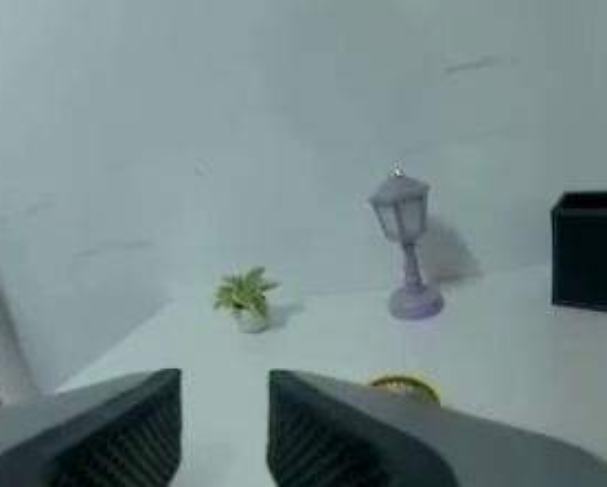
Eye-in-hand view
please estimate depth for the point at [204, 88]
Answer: Approximately 514 mm.
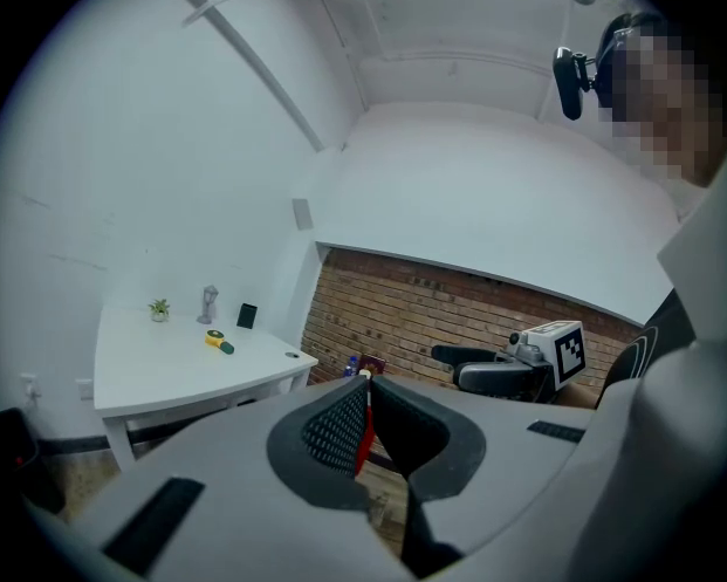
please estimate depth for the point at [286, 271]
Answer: Approximately 1201 mm.
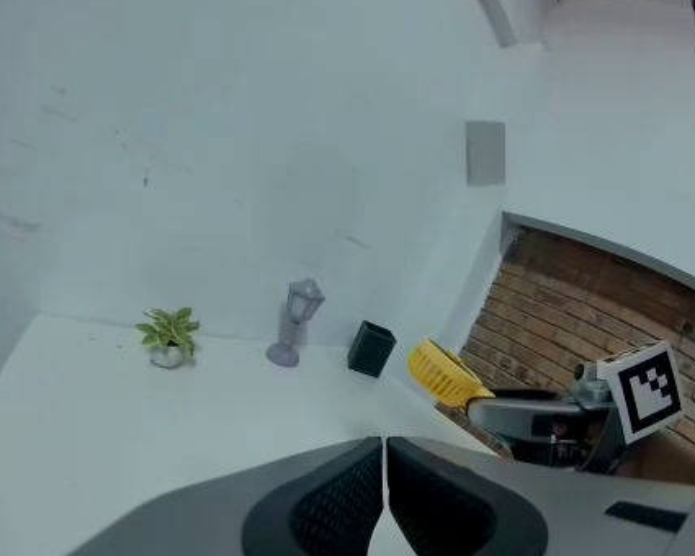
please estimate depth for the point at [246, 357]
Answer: Approximately 474 mm.
